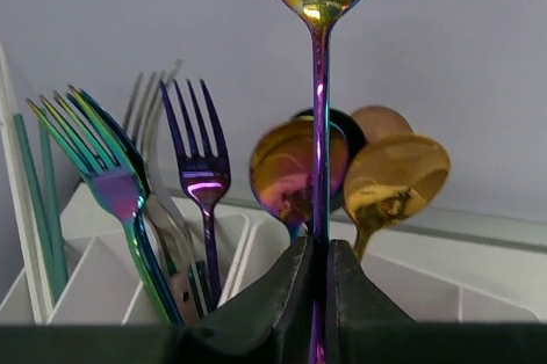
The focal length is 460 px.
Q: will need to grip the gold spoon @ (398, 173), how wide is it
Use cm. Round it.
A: 5 centimetres
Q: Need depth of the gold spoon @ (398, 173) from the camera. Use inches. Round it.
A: 7 inches
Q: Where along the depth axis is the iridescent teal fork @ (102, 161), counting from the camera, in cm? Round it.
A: 19 centimetres
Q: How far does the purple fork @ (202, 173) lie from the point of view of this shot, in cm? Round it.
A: 21 centimetres
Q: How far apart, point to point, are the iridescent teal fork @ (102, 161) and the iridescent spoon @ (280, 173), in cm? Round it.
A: 8 centimetres
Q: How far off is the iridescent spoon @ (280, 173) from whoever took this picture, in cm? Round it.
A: 16 centimetres
